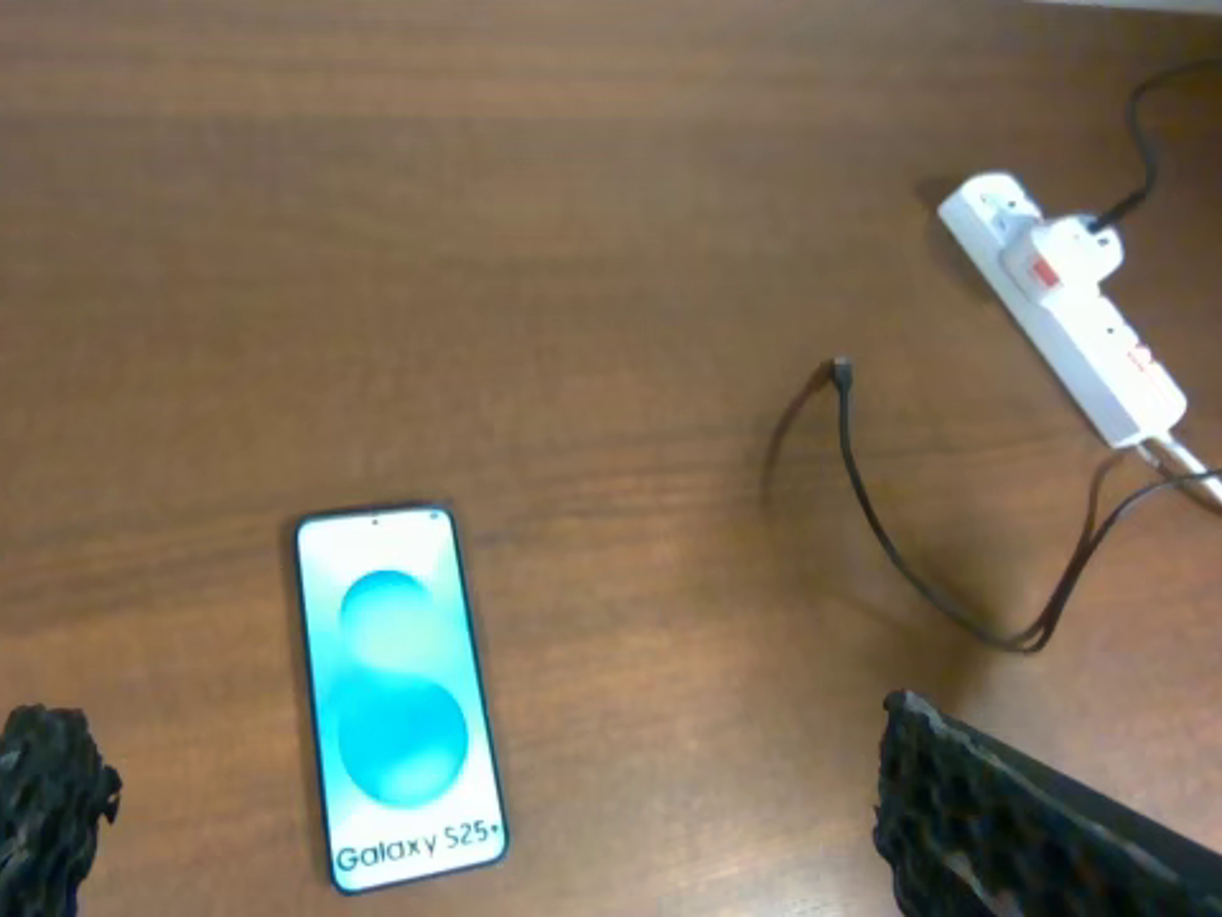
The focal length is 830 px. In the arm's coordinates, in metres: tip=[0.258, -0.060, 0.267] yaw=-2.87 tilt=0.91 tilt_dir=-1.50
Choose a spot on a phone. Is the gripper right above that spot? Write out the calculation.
Phone: at (395, 678)
Where the gripper would land: (328, 812)
Gap right in the picture ≈ 0.024 m
Gap up in the picture ≈ 0.054 m
Picture right, in the arm's axes = (cos(yaw), sin(yaw)) = (cos(-2.87), sin(-2.87)) = (-0.963, -0.268)
Picture up, in the arm's axes = (-sin(yaw), cos(yaw)) = (0.268, -0.963)
Move = gap right * picture right + gap up * picture up = 0.024 * (-0.963, -0.268) + 0.054 * (0.268, -0.963) = (-0.009, -0.058) m
Target = tip + move = (0.258, -0.060) + (-0.009, -0.058) = (0.249, -0.118) m
Length of the move = sqrt((-0.009)^2 + (-0.058)^2) = 0.059 m
Lined up (within 0.02 m)? 0.059 >= 0.02, so no
